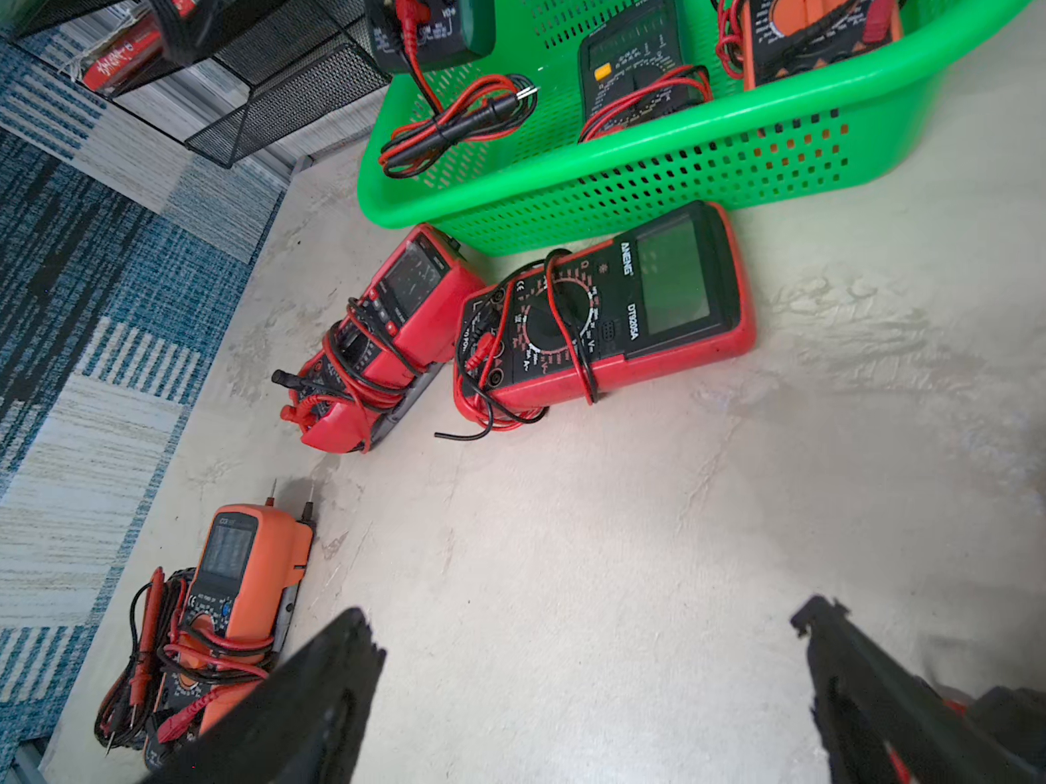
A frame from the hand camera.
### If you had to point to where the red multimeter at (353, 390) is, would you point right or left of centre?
Left

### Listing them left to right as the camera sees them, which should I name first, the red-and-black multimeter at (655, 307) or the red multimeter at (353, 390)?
The red multimeter

